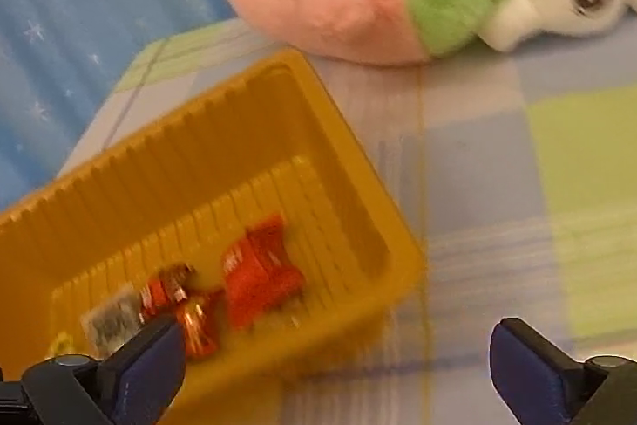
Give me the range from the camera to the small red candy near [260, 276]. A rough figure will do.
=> 35 cm.
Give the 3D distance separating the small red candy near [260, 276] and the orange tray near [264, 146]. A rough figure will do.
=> 11 cm.
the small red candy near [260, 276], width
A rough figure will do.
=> 4 cm.
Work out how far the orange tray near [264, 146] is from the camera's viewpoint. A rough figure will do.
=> 44 cm.
